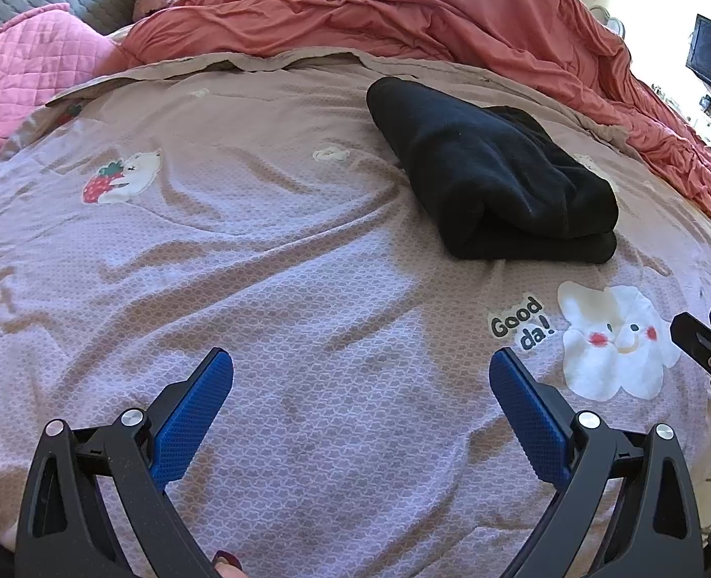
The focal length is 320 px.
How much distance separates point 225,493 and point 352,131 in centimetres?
32.8

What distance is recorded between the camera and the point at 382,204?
22.6cm

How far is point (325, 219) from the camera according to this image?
0.202 m

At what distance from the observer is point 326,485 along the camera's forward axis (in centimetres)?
10.5

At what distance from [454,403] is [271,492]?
3.40 inches

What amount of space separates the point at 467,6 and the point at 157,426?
0.761m

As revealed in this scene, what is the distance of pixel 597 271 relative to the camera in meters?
0.210

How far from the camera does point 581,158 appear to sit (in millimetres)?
358

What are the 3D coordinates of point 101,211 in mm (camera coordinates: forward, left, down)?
(195, 211, -60)

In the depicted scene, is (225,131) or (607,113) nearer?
(225,131)

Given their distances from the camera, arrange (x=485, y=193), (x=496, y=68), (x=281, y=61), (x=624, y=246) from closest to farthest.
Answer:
(x=485, y=193) < (x=624, y=246) < (x=281, y=61) < (x=496, y=68)

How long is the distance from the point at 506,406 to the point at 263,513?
0.096 m

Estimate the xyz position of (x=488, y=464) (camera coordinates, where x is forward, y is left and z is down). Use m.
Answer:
(0.113, -0.056, 0.077)

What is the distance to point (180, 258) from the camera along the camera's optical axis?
0.169m

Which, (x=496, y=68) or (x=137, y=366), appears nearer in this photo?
(x=137, y=366)

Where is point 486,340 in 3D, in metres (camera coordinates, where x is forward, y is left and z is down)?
(0.156, -0.069, 0.028)

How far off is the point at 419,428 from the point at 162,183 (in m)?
0.260

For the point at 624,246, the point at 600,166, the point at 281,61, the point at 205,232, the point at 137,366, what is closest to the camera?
the point at 137,366

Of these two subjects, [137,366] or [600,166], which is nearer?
[137,366]

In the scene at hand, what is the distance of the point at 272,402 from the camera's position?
0.124 metres

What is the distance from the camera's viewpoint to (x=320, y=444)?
4.53 inches

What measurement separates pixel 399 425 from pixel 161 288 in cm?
13.4

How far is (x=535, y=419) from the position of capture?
75 millimetres
